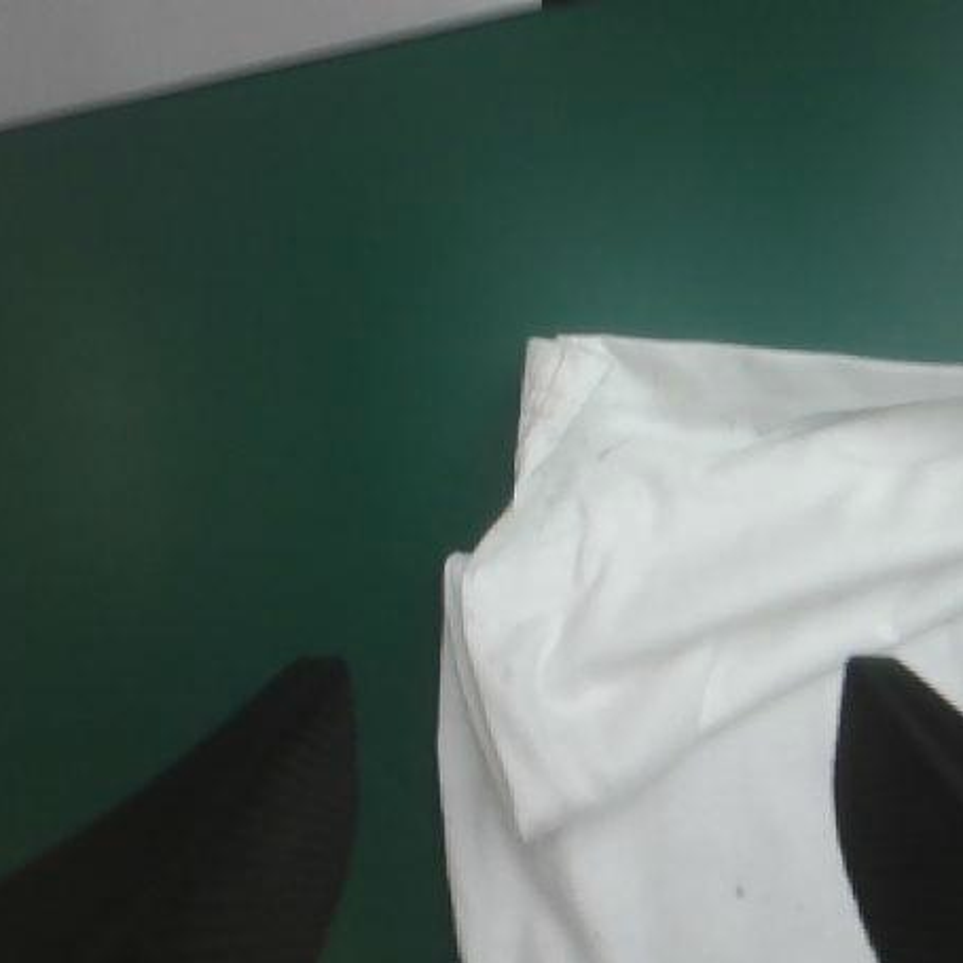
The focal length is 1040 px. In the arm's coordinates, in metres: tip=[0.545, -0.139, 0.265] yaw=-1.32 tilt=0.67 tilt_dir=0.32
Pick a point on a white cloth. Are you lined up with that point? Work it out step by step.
White cloth: at (735, 519)
Where the gripper would land, going straight down: (637, 761)
Offset right in the image ≈ 0.032 m
Offset up in the image ≈ 0.068 m
Image right, in the arm's axes = (cos(yaw), sin(yaw)) = (cos(-1.32), sin(-1.32)) = (0.248, -0.969)
Image up, in the arm's axes = (-sin(yaw), cos(yaw)) = (0.969, 0.248)
Move = offset right × image right + offset up × image up = 0.032 × (0.248, -0.969) + 0.068 × (0.969, 0.248) = (0.074, -0.014) m
Goal = tip + move = (0.545, -0.139) + (0.074, -0.014) = (0.619, -0.153) m
Distance to move = √(0.074² + (-0.014)²) = 0.075 m
Lined up (within 0.02 m)? 0.075 ≥ 0.02, so no
